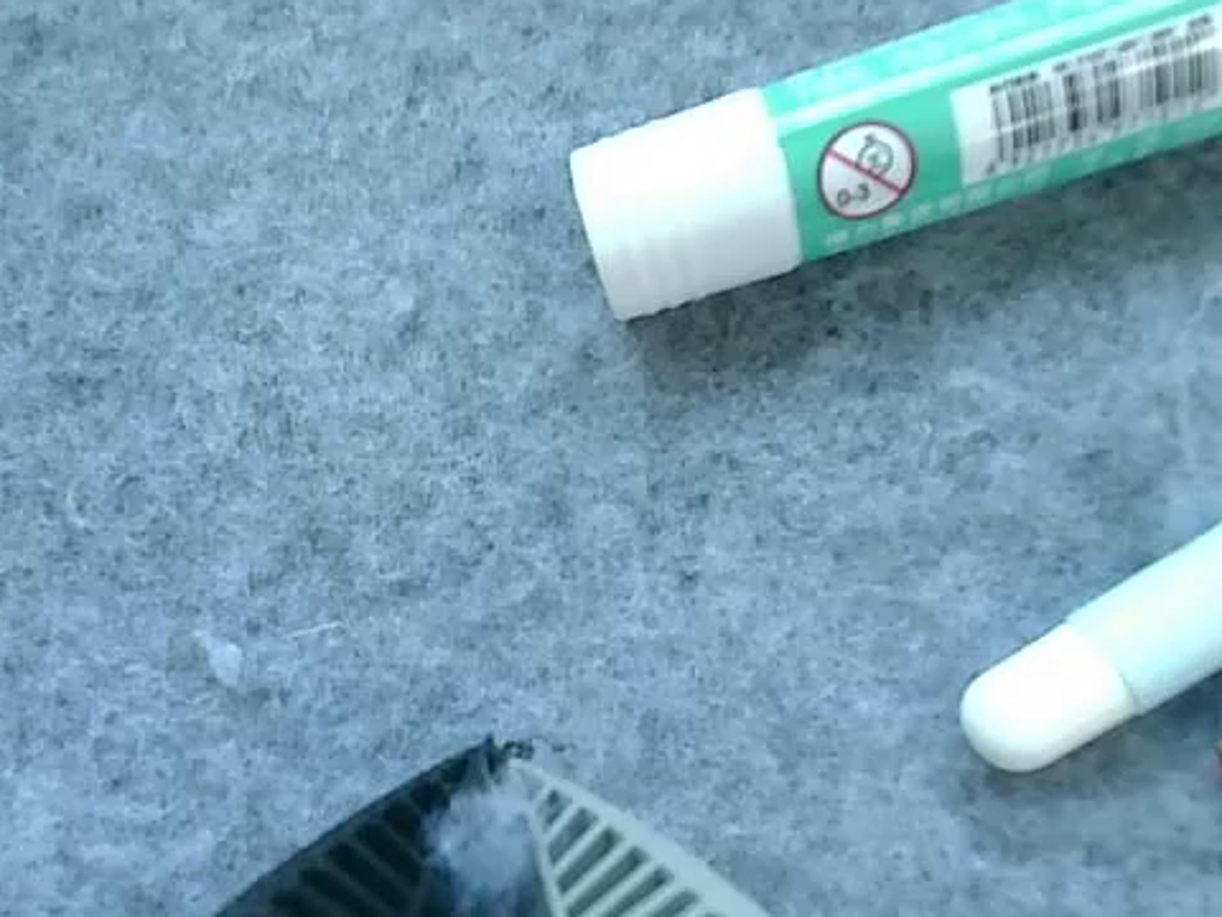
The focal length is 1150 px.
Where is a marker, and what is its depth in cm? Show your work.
Pixel: (1157, 635)
Edge pixels: (1143, 571), (1205, 676)
Span in the image = √((1205 - 1143)² + (676 - 571)²) = 122 px
Actual span ≈ 1.2 cm
Depth = focal length · actual span / span in the image = 1150 · 1.2 / 122 = 11.3 cm
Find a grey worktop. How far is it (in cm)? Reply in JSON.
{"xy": [103, 368], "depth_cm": 15.2}
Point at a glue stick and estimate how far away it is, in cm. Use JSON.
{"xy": [940, 138], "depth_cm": 11.9}
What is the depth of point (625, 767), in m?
0.134
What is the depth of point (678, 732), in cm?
13.3
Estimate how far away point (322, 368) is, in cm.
14.5
